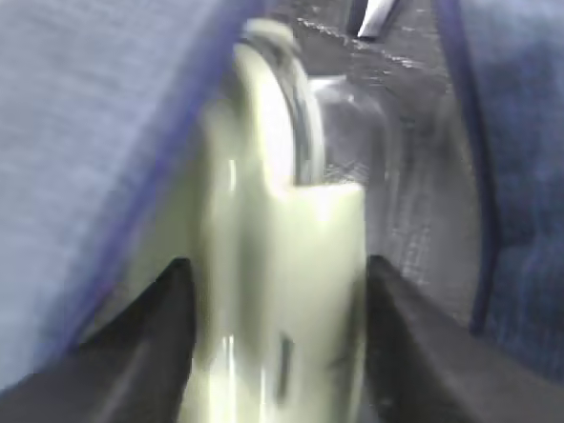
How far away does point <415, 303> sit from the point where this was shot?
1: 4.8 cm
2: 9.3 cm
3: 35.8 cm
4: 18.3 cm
2
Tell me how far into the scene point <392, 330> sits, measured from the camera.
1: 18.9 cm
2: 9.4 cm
2
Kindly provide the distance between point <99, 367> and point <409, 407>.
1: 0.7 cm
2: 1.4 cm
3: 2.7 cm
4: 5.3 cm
4
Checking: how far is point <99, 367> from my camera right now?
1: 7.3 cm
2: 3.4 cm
1
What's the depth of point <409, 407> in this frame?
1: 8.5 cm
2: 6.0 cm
1
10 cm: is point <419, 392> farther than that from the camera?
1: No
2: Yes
1
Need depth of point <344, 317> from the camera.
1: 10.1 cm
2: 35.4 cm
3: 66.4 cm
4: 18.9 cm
1
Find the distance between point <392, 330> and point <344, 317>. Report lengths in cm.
1.1 cm
